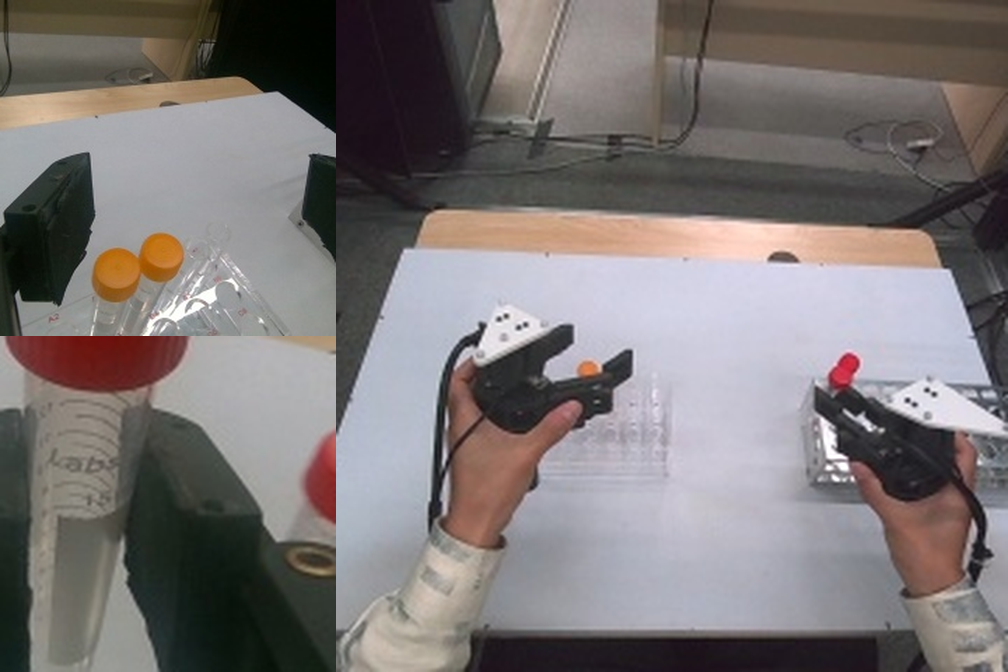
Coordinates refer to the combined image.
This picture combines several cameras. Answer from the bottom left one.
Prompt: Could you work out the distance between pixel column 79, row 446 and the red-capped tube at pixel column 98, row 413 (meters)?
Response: 0.005 m.

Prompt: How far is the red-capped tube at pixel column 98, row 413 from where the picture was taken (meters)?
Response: 0.070 m.

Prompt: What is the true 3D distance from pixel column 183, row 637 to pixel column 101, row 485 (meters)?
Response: 0.021 m.

